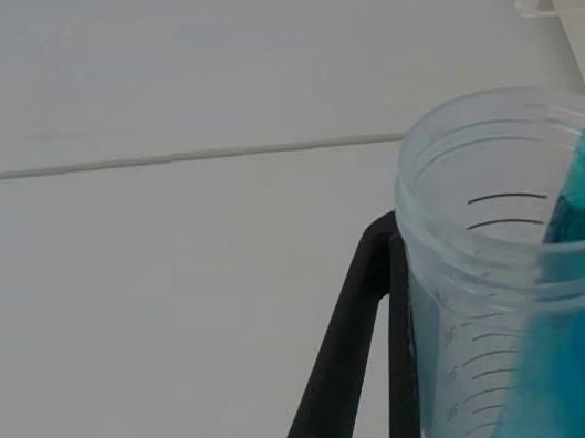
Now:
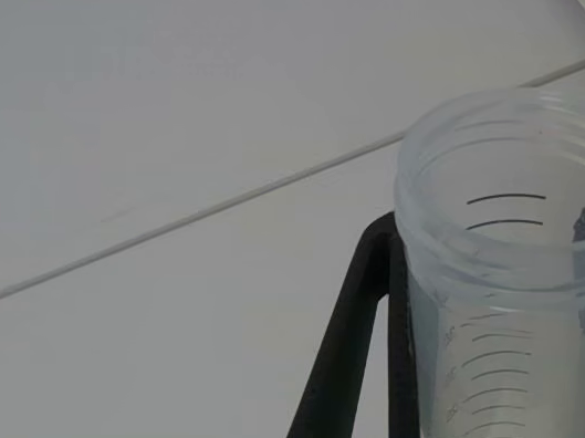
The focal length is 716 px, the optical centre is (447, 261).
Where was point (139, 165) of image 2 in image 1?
[102, 96]
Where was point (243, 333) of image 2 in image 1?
[155, 287]
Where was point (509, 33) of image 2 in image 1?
[503, 71]
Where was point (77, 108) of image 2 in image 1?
[57, 26]
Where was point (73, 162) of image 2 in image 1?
[36, 75]
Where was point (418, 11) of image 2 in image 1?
[421, 27]
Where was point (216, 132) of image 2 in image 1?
[189, 85]
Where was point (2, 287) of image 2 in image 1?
out of view
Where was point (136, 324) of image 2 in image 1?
[48, 250]
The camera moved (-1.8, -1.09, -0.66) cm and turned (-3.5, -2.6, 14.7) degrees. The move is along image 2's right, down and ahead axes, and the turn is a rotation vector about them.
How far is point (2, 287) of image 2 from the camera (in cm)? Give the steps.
In image 1: out of view, so can't triangulate
Estimated depth ≈ 35.4 cm
